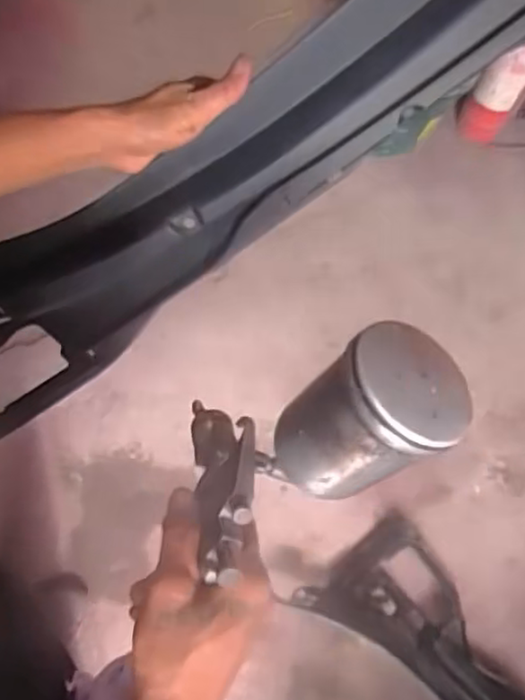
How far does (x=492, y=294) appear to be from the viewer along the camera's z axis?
1846mm

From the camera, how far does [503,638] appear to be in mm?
1448

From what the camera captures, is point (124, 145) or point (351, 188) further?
point (351, 188)

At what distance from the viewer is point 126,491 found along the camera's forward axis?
1468 mm

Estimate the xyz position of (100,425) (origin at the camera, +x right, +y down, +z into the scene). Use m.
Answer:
(-0.381, 0.175, 1.518)

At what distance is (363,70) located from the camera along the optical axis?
0.554m

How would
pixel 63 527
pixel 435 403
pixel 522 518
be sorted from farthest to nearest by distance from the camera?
pixel 522 518 > pixel 63 527 > pixel 435 403

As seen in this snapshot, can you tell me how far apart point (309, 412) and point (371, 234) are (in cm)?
149.6

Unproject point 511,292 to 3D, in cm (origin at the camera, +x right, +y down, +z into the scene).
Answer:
(65.3, -15.1, 185.6)

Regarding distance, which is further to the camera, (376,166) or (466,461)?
(376,166)

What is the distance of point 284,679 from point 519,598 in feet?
1.743

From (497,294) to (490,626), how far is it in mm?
843

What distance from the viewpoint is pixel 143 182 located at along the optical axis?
606 mm

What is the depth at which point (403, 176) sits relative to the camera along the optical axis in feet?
6.152

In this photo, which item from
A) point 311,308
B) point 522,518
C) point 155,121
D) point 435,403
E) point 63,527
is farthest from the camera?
point 311,308

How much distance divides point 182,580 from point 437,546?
125.9cm

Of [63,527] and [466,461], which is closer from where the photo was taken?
[63,527]

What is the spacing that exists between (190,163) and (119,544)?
1.031 meters

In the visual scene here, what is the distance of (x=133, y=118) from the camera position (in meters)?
0.533

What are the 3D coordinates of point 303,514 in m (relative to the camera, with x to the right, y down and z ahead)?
(0.087, 0.372, 1.518)

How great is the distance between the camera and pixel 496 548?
4.949 ft

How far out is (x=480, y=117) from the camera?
1862mm

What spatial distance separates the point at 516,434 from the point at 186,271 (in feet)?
4.144
